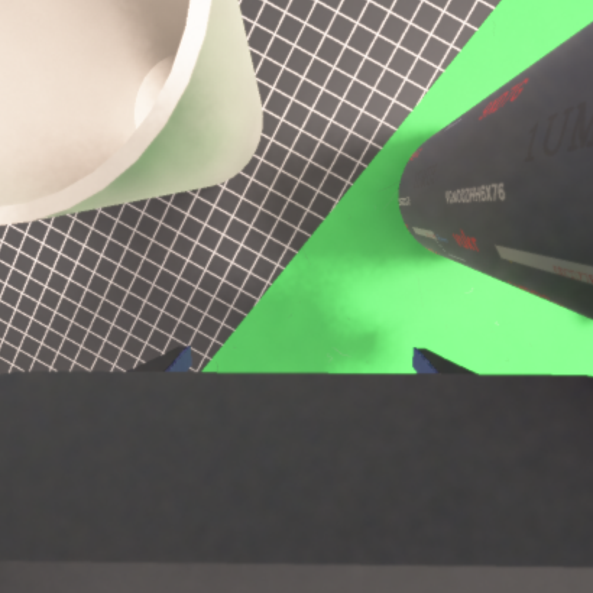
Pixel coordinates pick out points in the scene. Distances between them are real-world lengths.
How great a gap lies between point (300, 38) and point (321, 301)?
0.110 m

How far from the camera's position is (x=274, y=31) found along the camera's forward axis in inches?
5.07

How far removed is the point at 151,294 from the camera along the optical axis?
0.163m

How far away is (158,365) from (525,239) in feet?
0.343

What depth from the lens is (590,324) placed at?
146 mm

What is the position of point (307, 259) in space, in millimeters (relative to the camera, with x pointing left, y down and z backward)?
(-5, -17, -151)

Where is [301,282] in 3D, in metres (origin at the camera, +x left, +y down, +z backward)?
(-0.002, -0.007, -0.154)

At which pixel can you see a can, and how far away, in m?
(587, 171), 0.036 m

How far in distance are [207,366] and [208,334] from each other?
0.016m

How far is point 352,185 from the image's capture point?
14.1cm

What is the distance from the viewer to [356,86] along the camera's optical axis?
0.131 metres

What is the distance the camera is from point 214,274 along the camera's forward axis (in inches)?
6.20

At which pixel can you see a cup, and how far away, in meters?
[62, 35], 0.099 meters

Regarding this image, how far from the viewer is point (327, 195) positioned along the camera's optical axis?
0.144m

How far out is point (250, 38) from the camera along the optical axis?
0.428ft

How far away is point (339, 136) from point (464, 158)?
80 millimetres
